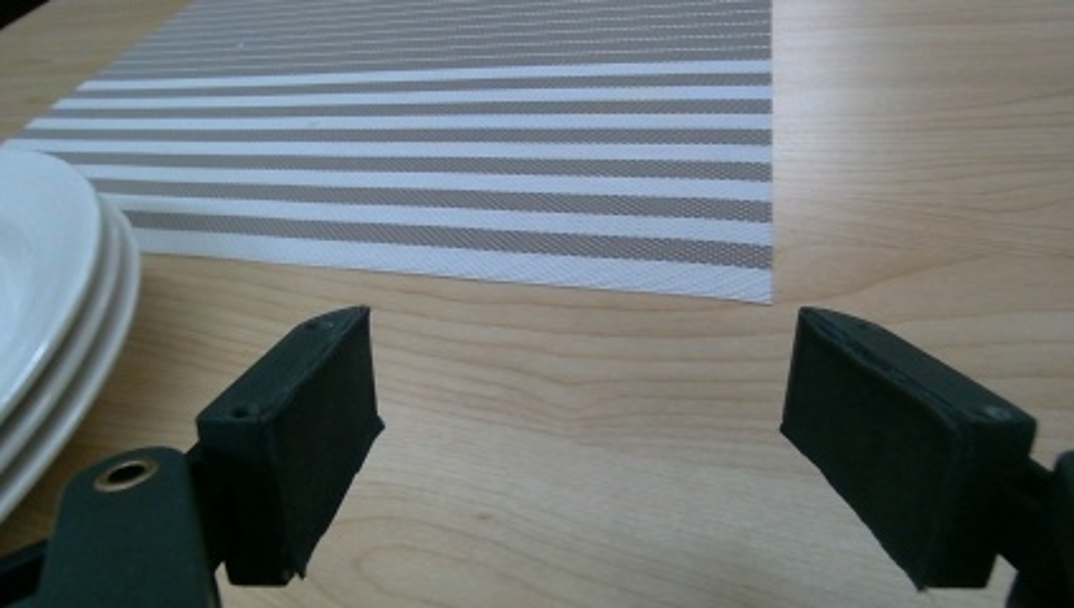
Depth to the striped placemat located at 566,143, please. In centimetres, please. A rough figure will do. about 25 cm
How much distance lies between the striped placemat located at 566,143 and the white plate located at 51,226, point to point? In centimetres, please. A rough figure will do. about 19 cm
